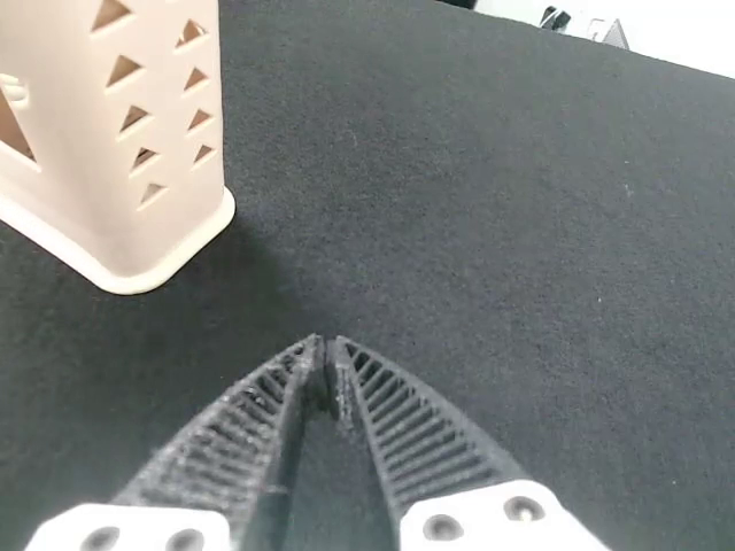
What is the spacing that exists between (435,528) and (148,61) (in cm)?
13.7

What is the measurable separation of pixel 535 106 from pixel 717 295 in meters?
0.145

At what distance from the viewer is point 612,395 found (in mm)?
210

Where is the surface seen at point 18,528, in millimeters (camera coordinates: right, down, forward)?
(-102, 78, 155)

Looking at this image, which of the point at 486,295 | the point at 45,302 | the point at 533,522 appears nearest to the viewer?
the point at 533,522

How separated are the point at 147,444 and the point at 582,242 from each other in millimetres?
210

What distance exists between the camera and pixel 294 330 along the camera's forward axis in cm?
20.6

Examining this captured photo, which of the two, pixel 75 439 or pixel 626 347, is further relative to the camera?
pixel 626 347

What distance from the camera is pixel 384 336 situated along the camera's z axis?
0.210 metres

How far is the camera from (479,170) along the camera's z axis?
0.904 ft

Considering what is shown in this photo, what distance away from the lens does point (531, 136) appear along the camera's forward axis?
0.980ft

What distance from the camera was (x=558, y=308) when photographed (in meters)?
0.231

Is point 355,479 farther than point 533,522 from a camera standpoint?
Yes

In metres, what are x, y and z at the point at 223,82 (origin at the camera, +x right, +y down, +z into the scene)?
(-0.076, -0.103, 0.287)

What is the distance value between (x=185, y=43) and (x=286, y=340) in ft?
0.357

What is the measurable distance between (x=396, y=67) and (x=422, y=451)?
0.274 m

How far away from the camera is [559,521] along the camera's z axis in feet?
0.253

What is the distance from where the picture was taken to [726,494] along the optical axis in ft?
0.631

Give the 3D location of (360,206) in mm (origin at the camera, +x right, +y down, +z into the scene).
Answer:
(-1, -30, 249)

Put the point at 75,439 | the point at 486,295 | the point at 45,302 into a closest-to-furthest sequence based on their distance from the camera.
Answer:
the point at 75,439 → the point at 45,302 → the point at 486,295

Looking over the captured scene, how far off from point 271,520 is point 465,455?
0.036 m

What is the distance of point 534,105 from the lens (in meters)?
0.316

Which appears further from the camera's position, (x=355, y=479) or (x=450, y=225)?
(x=450, y=225)
